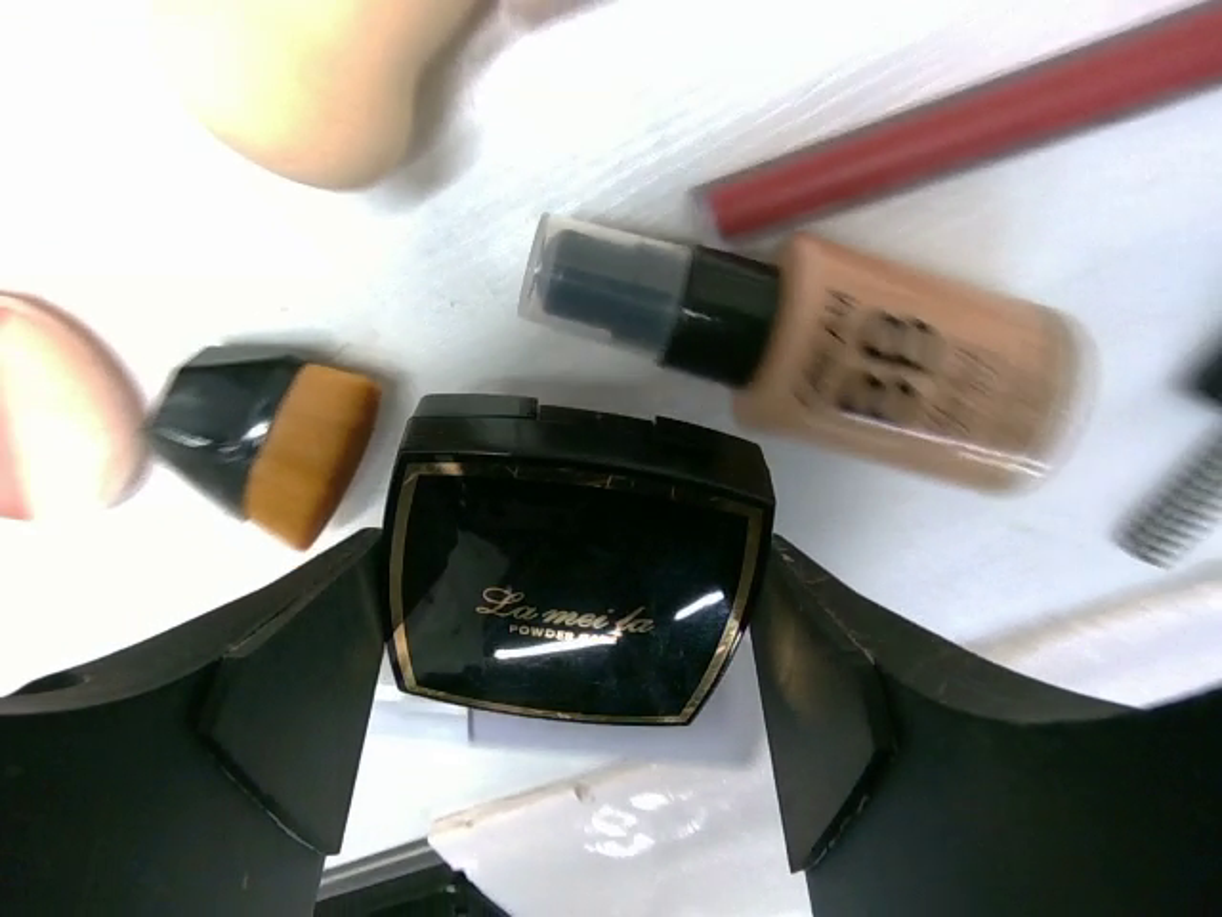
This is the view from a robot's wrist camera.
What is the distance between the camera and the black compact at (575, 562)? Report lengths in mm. roughly 125 millimeters
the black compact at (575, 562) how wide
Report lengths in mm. roughly 63 millimeters
